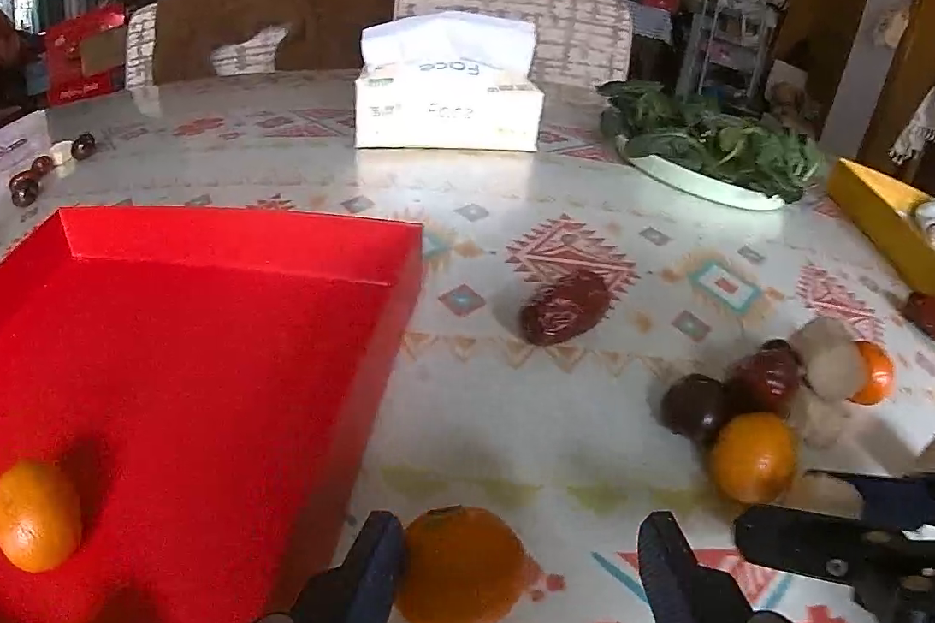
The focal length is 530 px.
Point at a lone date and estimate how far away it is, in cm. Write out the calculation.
Pixel: (565, 308)
Opposite edges: (551, 282), (580, 335)
Apparent size = √((580 - 551)² + (335 - 282)²) = 60 px
Physical size ≈ 2.6 cm
Depth = focal length · physical size / apparent size = 530 · 2.6 / 60 = 23.0 cm
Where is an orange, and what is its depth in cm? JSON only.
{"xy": [460, 569], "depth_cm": 10.8}
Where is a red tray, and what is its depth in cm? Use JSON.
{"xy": [185, 323], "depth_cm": 19.8}
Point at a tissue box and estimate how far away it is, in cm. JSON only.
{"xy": [447, 91], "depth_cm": 32.8}
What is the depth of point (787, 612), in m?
0.149
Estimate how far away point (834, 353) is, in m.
0.185
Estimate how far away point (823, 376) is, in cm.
18.9
